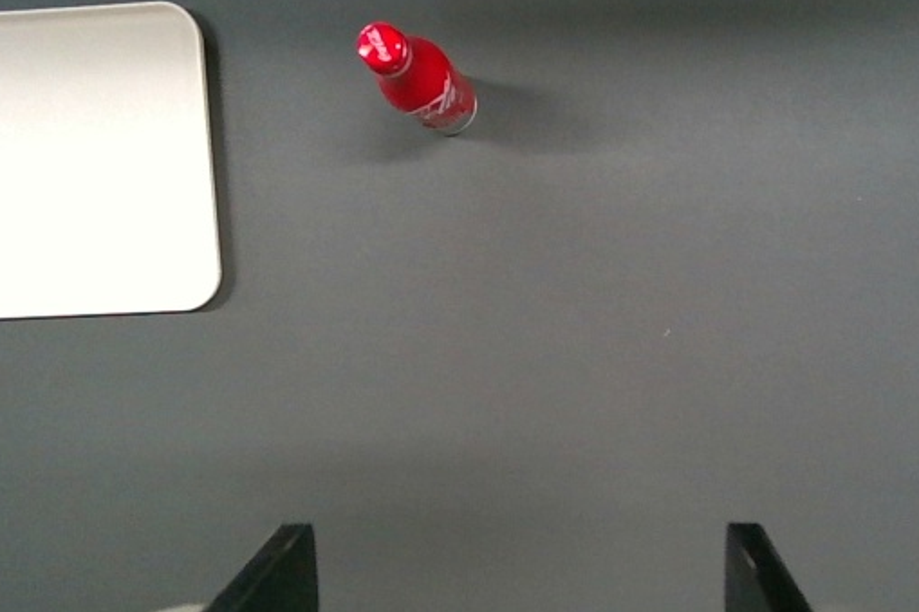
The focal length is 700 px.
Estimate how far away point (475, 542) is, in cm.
61.1
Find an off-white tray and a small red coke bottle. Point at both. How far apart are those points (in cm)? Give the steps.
Off-white tray: at (80, 159), depth ≈ 60.5 cm
Small red coke bottle: at (419, 74), depth ≈ 44.1 cm
Gap in the image plane ≈ 33.2 cm
Depth gap = 60.5 - 44.1 = 16.4 cm
Total distance = √(gap in the image plane² + depth gap²) = √(33.2² + 16.4²) = 37.0 cm
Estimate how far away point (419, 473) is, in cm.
60.9
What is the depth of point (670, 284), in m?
0.59
